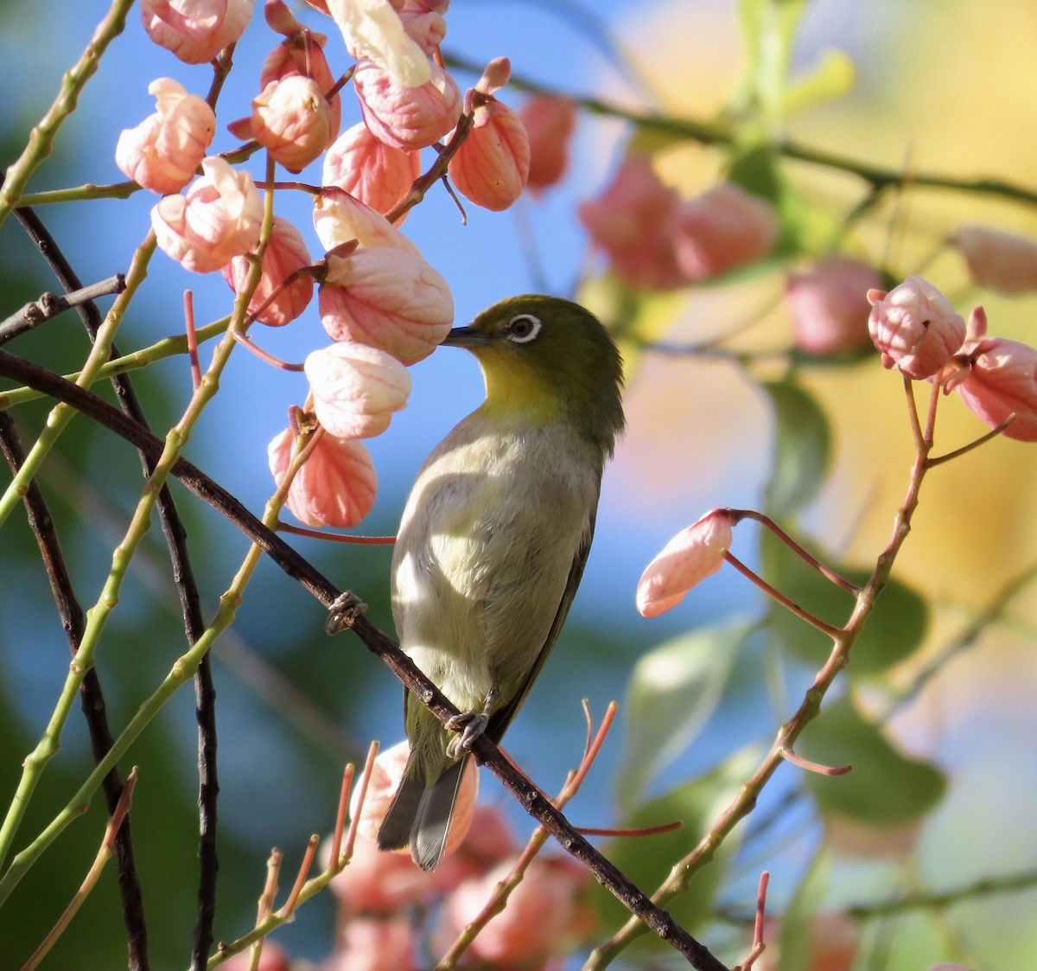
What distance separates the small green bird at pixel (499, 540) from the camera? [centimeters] 34.1
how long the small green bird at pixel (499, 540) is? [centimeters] 10.8
